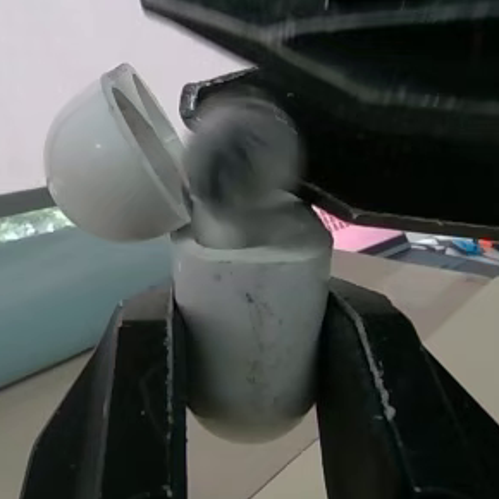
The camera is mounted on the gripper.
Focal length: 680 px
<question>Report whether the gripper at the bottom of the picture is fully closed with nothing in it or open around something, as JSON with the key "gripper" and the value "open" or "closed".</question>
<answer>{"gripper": "open"}</answer>
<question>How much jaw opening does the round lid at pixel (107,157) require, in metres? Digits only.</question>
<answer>0.017</answer>
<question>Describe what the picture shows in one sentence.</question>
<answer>Black gripper fingers hold a scuffed white earbud case with its lid flipped back, while another black gripper holds a blurry whitish item at its opening.</answer>
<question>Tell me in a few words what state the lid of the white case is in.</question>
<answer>Open, flipped to the left.</answer>
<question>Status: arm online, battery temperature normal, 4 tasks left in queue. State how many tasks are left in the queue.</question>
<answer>There are 4 tasks left in the queue.</answer>
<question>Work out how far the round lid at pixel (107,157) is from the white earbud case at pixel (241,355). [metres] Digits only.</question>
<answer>0.028</answer>
